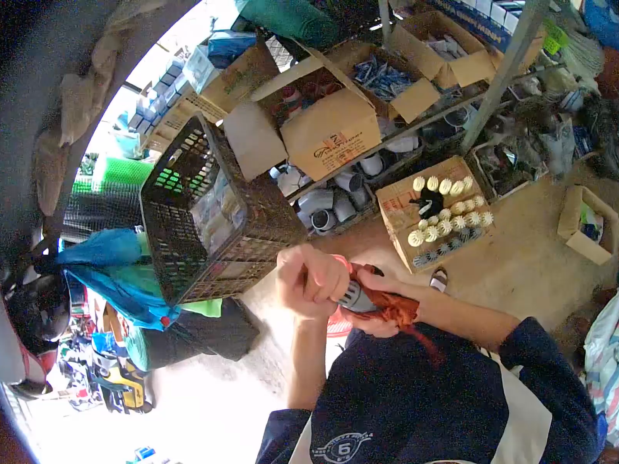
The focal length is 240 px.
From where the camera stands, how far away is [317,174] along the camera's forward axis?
0.639m

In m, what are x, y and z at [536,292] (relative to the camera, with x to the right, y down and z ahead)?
(1.609, 0.430, 1.062)

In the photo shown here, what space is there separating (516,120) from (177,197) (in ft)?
5.494

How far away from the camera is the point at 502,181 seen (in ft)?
3.113

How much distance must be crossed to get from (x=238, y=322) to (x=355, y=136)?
1.396 m

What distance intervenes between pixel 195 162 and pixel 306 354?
70.7 cm

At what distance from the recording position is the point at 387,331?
28.5 centimetres

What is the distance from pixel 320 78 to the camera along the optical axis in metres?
0.539

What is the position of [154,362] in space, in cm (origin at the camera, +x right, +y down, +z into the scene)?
(-90.4, 72.2, 98.3)

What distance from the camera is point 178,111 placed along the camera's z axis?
68.7cm

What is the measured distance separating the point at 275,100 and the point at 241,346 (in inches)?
63.91

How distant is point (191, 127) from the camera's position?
23.33 inches

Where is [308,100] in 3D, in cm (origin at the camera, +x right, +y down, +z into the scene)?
(-1.0, -34.1, 55.2)

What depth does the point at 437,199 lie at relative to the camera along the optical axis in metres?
0.978

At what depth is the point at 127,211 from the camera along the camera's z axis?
1.109 meters

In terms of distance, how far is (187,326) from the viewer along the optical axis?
3.759ft
